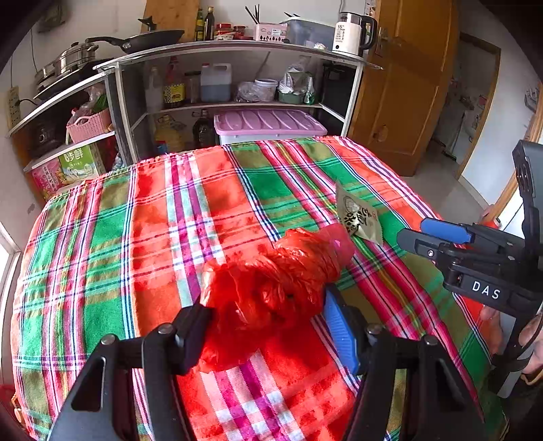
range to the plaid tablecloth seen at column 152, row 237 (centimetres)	16.7
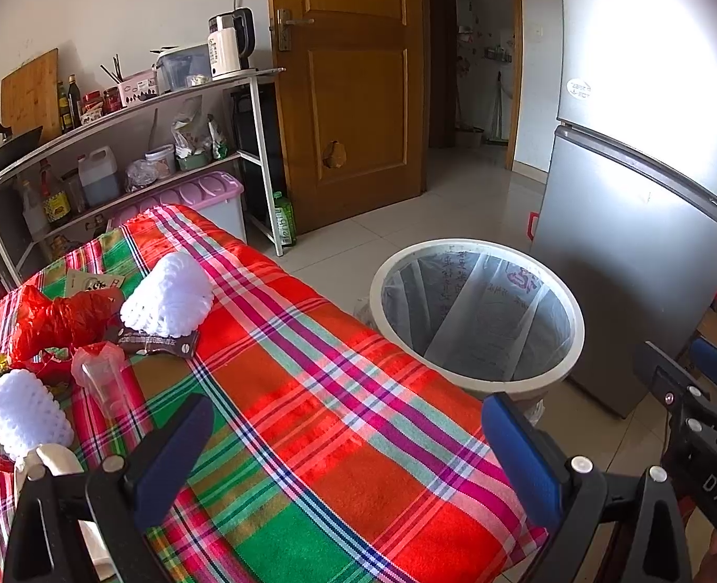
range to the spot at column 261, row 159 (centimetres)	99.9
